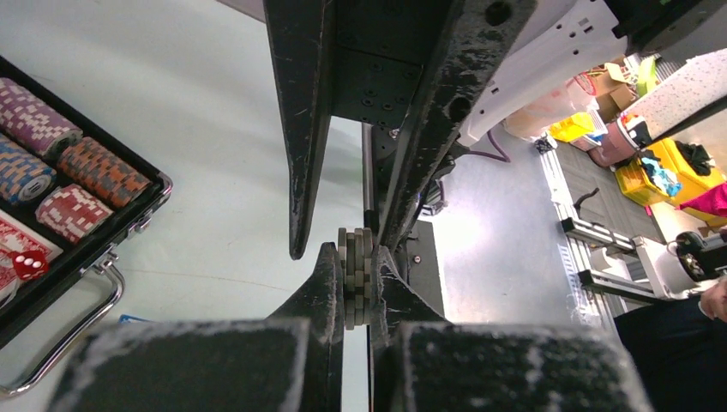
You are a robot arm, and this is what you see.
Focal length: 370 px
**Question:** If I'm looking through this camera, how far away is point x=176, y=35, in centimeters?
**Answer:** about 49.1 cm

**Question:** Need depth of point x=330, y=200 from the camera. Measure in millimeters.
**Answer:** about 506 mm

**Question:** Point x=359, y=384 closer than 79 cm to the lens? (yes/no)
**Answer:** yes

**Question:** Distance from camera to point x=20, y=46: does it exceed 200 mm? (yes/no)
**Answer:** yes

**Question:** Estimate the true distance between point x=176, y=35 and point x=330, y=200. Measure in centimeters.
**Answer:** about 30.3 cm

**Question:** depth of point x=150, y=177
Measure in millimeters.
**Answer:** about 360 mm

